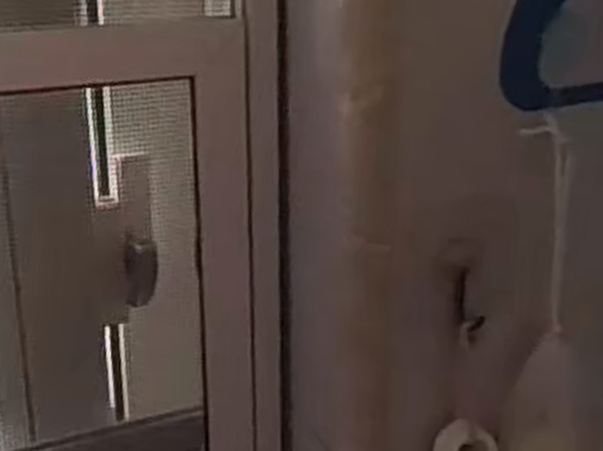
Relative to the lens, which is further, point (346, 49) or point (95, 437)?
point (95, 437)

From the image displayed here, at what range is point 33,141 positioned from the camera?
0.421m

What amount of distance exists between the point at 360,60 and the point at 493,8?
6.3 centimetres

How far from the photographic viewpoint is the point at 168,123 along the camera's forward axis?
1.542 feet

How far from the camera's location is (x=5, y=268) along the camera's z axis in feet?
1.430

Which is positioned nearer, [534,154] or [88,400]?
[534,154]

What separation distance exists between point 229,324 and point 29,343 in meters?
0.098

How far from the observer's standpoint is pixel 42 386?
1.519 feet

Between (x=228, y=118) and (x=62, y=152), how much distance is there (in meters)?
0.081

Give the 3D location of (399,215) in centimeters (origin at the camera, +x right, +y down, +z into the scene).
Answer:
(4.2, -0.4, 38.9)

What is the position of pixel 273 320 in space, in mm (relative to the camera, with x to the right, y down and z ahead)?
(-14, 48, 464)

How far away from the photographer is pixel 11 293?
0.441m

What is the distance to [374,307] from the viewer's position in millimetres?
399

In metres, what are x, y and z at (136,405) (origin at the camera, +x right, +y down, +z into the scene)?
(-0.096, 0.105, 0.538)

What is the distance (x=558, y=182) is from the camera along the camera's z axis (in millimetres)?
405

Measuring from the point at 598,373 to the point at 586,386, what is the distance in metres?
0.011

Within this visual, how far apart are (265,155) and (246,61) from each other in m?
0.047

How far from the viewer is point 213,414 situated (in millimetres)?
468

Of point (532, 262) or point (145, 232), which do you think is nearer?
point (532, 262)

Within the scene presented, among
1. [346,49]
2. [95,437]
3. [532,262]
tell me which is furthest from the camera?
[95,437]

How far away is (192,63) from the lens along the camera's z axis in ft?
1.331

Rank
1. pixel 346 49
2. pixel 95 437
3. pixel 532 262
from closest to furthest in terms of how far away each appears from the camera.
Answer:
1. pixel 346 49
2. pixel 532 262
3. pixel 95 437

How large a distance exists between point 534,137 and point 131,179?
0.674 feet
